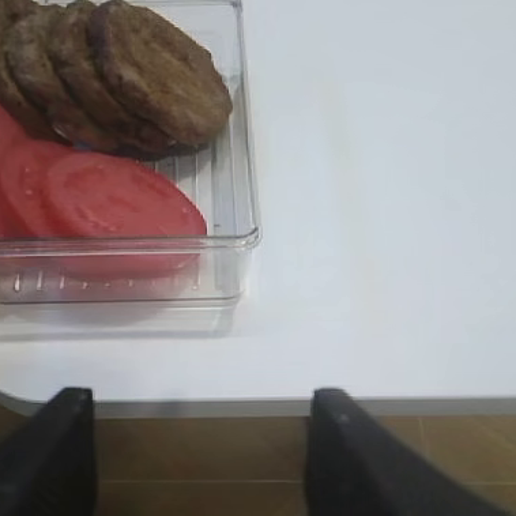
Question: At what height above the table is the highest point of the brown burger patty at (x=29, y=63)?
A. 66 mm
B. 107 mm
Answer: A

